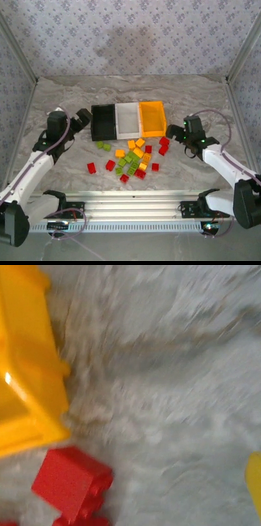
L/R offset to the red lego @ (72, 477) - 3.0 cm left
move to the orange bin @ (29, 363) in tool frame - 6.1 cm left, 0.2 cm up and 9.0 cm forward
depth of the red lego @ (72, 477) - 16.3 cm
